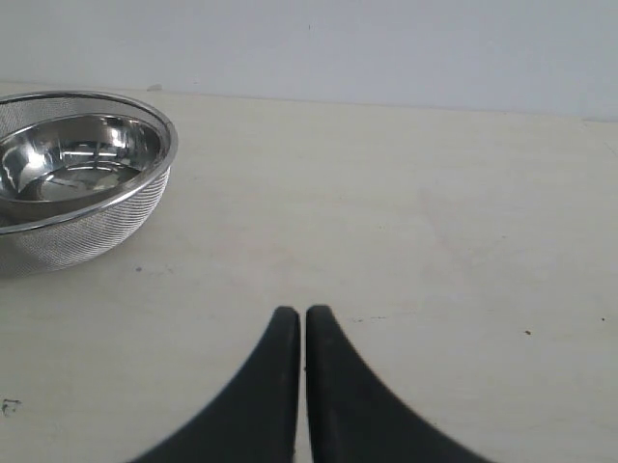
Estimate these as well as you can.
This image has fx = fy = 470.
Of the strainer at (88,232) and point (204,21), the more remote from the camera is point (204,21).
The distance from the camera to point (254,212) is 44.9 cm.
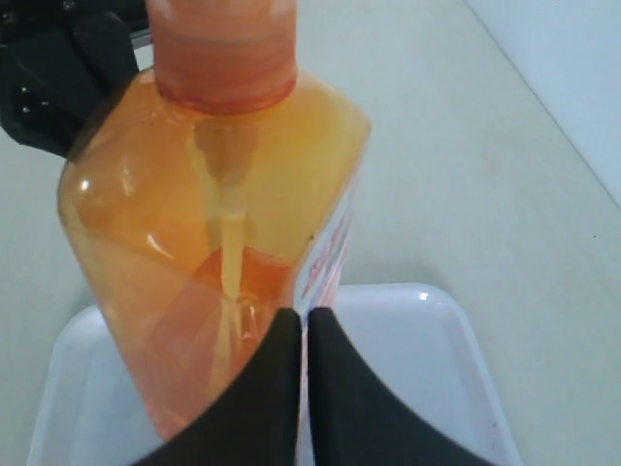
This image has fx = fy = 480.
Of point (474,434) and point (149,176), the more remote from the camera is point (474,434).
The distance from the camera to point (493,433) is 28.4 cm.
